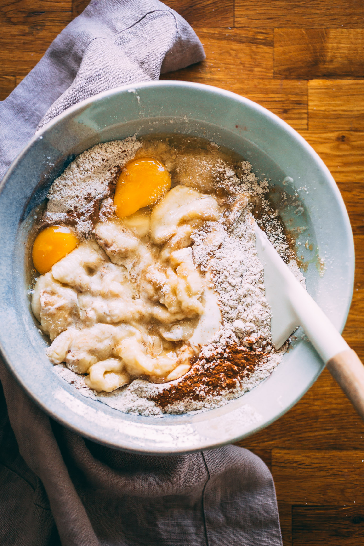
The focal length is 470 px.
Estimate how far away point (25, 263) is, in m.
0.365
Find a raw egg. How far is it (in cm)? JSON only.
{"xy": [141, 185], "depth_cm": 37.0}
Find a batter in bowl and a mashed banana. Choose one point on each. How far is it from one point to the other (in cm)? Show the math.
Batter in bowl: pixel (154, 276), depth ≈ 36.2 cm
Mashed banana: pixel (130, 295), depth ≈ 37.2 cm
Difference across the image ≈ 2.5 cm
Depth difference = 37.2 − 36.2 = 1.0 cm
Distance = √(difference across the image² + depth difference²) = √(2.5² + 1.0²) = 2.7 cm
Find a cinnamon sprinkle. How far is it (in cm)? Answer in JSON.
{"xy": [212, 377], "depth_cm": 34.7}
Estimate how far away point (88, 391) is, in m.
0.354
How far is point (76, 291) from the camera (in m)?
0.365
